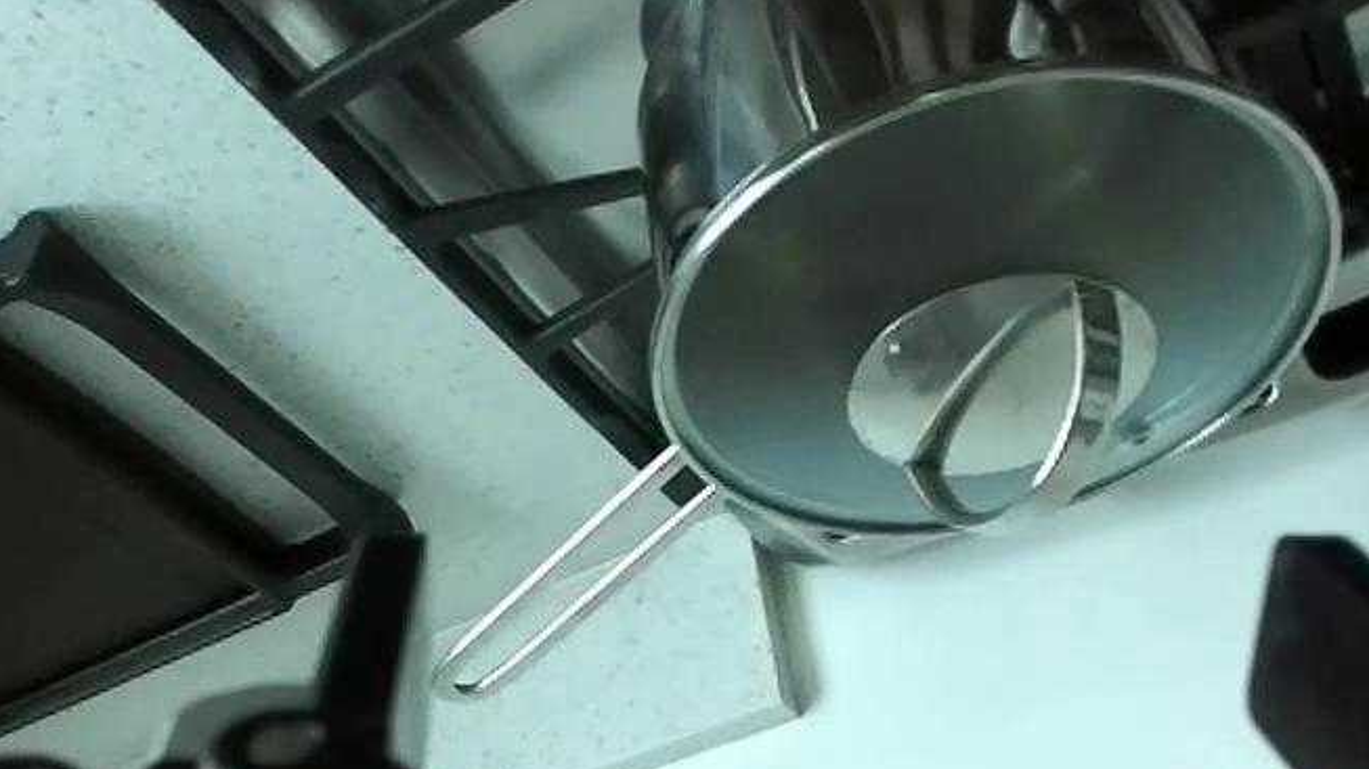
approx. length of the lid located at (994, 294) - 170 mm
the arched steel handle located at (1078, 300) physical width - 44 mm
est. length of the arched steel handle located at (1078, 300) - 69 mm
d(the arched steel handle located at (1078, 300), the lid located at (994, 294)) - 19 mm
